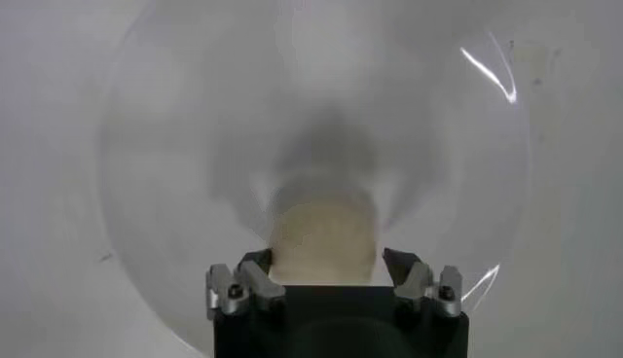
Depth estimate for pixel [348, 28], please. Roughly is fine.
~24 centimetres
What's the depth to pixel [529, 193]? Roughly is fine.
~27 centimetres
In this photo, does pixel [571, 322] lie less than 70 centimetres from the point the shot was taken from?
Yes
